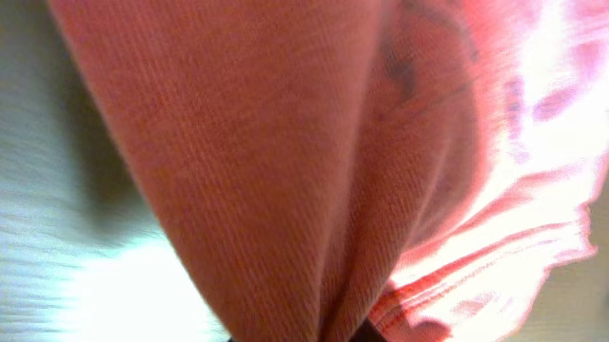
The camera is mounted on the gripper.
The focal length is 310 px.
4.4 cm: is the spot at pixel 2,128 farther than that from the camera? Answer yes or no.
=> yes
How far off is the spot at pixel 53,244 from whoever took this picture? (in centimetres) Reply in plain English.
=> 9 cm.
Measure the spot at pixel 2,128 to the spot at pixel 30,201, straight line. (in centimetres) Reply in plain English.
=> About 2 cm apart.
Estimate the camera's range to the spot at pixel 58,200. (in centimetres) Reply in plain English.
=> Estimated at 9 cm.
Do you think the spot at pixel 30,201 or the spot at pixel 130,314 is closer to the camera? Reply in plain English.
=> Should be the spot at pixel 30,201.
